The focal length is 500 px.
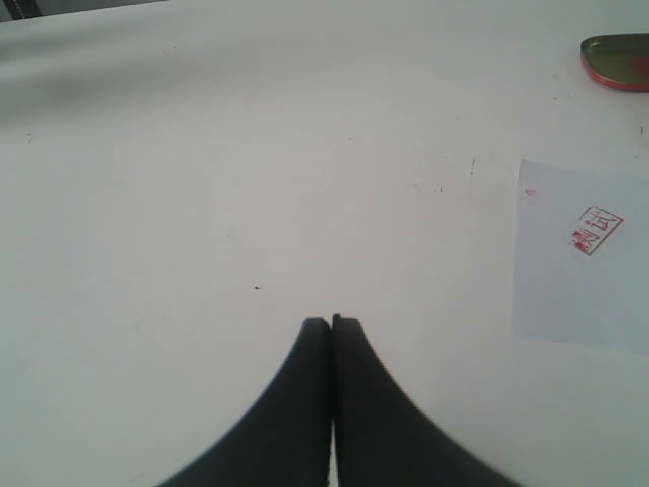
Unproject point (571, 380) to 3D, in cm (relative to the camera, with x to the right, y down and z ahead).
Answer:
(11.5, 7.4, 23.3)

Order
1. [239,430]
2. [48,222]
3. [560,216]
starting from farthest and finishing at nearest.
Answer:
[48,222] > [560,216] > [239,430]

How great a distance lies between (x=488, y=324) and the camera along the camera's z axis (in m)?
0.259

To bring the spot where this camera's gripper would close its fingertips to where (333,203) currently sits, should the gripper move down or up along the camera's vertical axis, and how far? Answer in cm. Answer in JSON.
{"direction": "up", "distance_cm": 4.4}

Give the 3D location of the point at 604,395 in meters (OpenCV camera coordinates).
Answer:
(0.127, 0.078, 0.227)

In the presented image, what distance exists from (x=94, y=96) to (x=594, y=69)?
447 millimetres

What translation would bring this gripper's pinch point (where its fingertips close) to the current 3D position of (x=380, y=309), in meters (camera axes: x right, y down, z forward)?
(0.030, 0.017, 0.151)

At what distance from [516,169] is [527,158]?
16 mm

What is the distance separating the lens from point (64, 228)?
0.345m

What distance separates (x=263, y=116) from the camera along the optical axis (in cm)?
42.8

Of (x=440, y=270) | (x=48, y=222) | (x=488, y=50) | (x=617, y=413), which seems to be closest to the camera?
(x=617, y=413)

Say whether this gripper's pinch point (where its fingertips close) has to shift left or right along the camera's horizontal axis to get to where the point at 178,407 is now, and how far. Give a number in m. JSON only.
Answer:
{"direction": "left", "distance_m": 0.070}

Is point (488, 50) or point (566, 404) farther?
point (488, 50)

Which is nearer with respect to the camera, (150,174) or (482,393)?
(482,393)

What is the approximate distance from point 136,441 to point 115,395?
29mm

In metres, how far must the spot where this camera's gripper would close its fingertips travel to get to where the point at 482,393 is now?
0.142

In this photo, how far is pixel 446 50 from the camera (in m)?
0.484

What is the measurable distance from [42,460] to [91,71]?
408 millimetres

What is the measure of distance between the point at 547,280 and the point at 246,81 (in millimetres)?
324

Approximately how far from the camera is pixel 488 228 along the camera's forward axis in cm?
30.8

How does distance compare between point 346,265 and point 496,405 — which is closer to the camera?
point 496,405

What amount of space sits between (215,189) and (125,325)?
11.9 cm

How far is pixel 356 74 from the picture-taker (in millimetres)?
465

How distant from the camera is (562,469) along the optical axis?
0.206 meters

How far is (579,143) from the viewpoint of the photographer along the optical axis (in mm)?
361

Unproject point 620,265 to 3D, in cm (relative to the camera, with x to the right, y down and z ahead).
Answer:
(16.4, 2.5, 27.9)

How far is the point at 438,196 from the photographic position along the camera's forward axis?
334 mm
